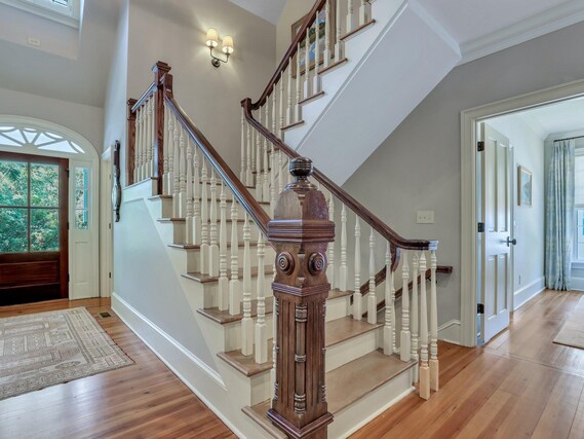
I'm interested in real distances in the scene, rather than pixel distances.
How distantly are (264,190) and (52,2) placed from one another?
3.41 meters

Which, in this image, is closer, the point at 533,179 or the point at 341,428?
the point at 341,428

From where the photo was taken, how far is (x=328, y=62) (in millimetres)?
2589

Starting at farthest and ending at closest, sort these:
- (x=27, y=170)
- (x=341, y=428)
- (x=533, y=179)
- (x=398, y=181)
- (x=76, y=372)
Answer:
(x=533, y=179), (x=27, y=170), (x=398, y=181), (x=76, y=372), (x=341, y=428)

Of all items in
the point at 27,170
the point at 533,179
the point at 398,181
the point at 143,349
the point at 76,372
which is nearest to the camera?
the point at 76,372

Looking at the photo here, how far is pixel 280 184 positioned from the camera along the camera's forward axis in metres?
2.45

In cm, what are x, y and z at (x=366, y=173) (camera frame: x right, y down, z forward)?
(80, -50, 344)

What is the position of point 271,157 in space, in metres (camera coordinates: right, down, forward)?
(-0.18, -0.54, 2.75)

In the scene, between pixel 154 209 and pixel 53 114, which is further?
pixel 53 114

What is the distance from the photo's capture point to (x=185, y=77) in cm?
365

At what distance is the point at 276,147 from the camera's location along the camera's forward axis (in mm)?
2700

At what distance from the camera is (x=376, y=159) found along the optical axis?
11.1 feet

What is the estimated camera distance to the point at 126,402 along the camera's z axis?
1.81 meters

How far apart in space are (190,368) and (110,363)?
0.77 meters

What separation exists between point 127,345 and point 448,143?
10.9ft

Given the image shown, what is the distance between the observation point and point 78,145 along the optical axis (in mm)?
4137

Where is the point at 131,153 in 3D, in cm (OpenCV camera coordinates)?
(-167, -69, 322)

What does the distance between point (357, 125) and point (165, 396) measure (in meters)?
2.57

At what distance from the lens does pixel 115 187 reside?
346 centimetres

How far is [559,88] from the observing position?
231 centimetres

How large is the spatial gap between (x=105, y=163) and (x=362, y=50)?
145 inches

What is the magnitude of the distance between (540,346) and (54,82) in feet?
19.1

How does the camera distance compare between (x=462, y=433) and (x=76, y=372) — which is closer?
(x=462, y=433)
